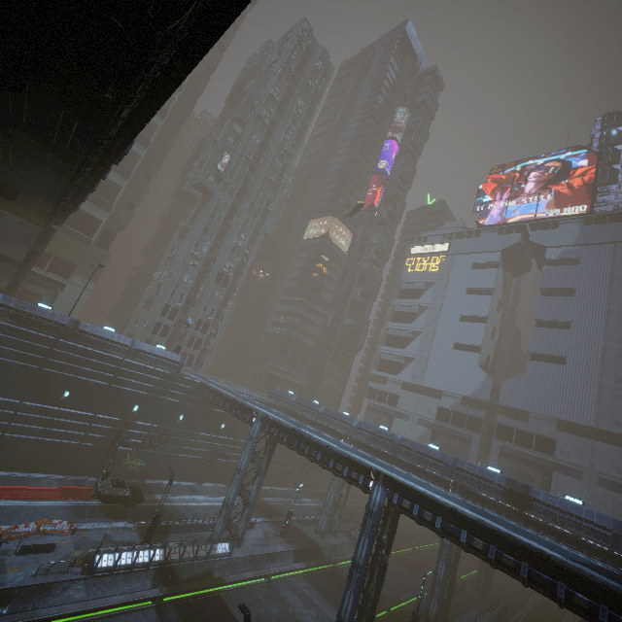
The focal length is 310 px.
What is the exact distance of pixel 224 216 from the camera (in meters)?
55.2

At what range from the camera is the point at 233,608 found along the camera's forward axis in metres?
22.7

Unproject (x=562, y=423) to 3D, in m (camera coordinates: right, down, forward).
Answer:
(39.20, 17.52, 48.53)

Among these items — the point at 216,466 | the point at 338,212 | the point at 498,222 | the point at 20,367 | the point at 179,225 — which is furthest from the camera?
the point at 338,212

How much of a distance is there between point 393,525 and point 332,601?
13876mm

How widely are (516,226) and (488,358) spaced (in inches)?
1075

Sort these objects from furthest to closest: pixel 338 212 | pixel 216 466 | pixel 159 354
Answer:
1. pixel 338 212
2. pixel 216 466
3. pixel 159 354

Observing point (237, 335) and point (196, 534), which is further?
point (237, 335)

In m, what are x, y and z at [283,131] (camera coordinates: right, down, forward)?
(-5.62, -36.41, 63.16)

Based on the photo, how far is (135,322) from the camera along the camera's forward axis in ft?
184

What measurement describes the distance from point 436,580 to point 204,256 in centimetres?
5145

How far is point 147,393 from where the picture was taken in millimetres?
34938

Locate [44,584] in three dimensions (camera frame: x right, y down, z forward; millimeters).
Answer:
(-15414, 15807, 17969)

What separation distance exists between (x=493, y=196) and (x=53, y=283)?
83.7 m

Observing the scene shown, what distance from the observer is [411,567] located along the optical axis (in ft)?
133

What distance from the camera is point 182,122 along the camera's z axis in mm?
54969

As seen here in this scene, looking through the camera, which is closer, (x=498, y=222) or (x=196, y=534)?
(x=196, y=534)

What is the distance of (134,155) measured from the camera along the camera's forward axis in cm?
4759

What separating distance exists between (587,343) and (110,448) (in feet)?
217

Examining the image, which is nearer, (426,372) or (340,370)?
(426,372)

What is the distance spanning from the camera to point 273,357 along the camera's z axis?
68.2 meters

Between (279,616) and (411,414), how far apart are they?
43568 mm

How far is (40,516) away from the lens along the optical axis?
917 inches
